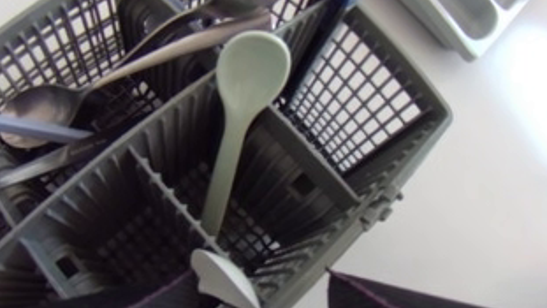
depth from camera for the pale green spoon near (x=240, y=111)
Depth: 5.8 in.
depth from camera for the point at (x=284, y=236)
Depth: 8.2 in.
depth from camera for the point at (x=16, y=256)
Depth: 4.6 in.
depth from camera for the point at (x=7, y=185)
Depth: 4.7 in.
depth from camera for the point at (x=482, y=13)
Depth: 13.2 in.
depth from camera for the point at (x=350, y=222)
Depth: 5.3 in.
